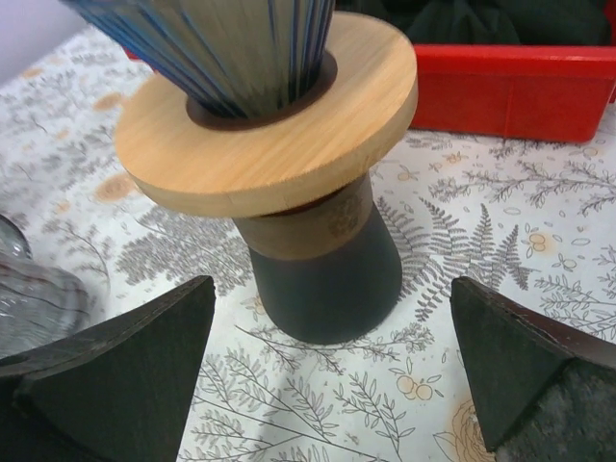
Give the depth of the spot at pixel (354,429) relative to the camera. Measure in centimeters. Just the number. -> 20.8
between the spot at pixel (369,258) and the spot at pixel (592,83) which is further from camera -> spot at pixel (592,83)
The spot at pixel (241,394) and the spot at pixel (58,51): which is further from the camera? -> spot at pixel (58,51)
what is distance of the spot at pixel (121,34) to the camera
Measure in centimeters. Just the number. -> 11.7
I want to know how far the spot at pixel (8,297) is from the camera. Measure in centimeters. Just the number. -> 25.4
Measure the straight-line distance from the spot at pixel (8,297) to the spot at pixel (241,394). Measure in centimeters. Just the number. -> 15.0
